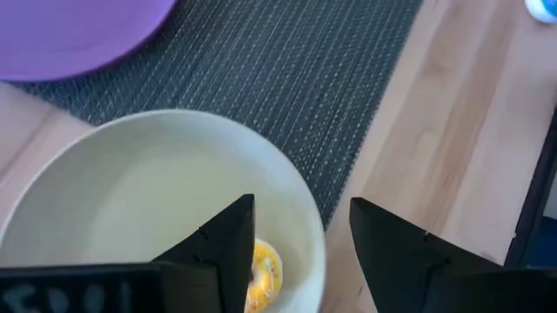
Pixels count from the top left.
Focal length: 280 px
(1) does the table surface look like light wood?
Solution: Yes, it has a light wood look.
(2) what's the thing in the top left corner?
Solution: a purple plate
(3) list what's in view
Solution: There are two plates, a dark woven mat, a yellow donut-shaped item, black gripper fingers, a wooden surface and a partly cut-off white and blue object.
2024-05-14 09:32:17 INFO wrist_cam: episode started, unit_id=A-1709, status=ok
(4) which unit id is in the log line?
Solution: The unit id is A-1709.
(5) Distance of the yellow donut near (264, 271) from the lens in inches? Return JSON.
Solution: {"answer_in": 7.4}
